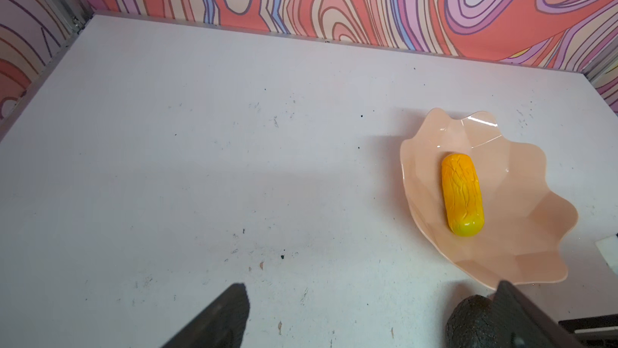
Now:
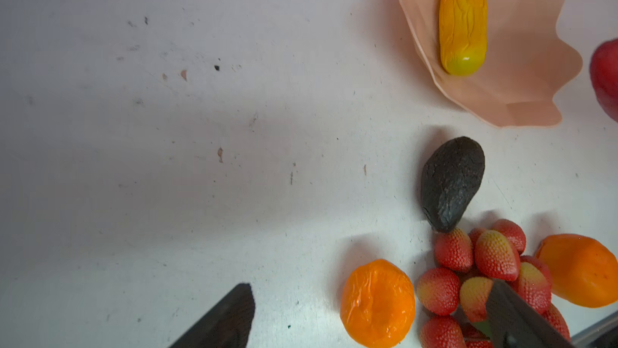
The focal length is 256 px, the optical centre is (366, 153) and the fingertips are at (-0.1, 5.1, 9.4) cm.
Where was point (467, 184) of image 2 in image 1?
out of view
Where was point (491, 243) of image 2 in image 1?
out of view
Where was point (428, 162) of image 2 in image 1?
[448, 321]
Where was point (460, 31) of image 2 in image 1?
[459, 202]
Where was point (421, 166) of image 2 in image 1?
[444, 325]
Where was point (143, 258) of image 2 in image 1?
out of view
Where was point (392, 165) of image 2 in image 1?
[417, 326]
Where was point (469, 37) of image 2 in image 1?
[467, 207]
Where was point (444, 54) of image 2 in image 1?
[449, 220]
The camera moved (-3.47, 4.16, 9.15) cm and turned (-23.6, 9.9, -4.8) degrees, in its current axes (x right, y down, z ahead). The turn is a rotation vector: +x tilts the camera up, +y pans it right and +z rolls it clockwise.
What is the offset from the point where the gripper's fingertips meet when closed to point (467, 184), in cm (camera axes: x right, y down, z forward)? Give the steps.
In image 1: out of view, so can't triangulate
Depth by eye ~ 22.9 cm
Right of the camera ~ 9.1 cm
Down from the camera ~ 2.6 cm
Offset = (right, down, depth) - fingertips = (9.1, 2.6, 22.9) - (-0.1, 5.1, 9.4) = (9.2, -2.5, 13.5) cm
Between the fingers? no
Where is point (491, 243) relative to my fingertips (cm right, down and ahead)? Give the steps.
In image 1: out of view, so can't triangulate
Depth by eye ~ 21.6 cm
Right of the camera ~ 10.6 cm
Down from the camera ~ 7.0 cm
Offset = (right, down, depth) - fingertips = (10.6, 7.0, 21.6) - (-0.1, 5.1, 9.4) = (10.7, 1.9, 12.2) cm
Between the fingers? no
